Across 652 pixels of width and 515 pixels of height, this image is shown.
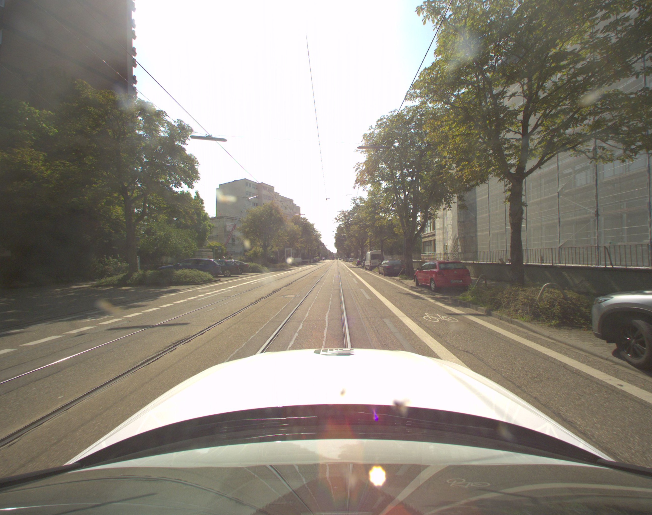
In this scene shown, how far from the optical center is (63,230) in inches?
553

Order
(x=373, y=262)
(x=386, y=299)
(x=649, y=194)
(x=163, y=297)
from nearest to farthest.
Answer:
(x=386, y=299)
(x=163, y=297)
(x=649, y=194)
(x=373, y=262)

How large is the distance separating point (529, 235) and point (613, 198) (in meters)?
5.53

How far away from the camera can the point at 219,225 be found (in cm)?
5697

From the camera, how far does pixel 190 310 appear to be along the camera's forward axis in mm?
7481

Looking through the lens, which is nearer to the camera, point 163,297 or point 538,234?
point 163,297

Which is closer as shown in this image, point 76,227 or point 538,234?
point 76,227

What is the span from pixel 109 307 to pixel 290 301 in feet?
21.1

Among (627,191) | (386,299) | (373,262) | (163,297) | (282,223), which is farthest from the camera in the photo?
(282,223)

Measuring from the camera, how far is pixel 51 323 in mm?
6253

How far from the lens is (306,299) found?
356 inches

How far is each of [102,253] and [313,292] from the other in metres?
22.4

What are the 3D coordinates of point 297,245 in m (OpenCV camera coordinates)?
(-8.24, -2.53, 61.10)

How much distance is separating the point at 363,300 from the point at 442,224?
34.6 metres

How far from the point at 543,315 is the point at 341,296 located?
6.10 m

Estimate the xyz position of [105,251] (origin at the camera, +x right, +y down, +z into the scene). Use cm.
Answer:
(-2024, -44, 2188)

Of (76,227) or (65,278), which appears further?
(76,227)

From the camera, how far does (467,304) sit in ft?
25.7

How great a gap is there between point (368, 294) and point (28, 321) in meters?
10.3

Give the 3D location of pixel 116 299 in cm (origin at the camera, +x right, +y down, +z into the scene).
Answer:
(-889, 176, 1010)

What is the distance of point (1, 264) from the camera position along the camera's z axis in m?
15.1

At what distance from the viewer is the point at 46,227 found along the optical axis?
44.5ft

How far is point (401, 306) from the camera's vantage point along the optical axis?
7.60 metres
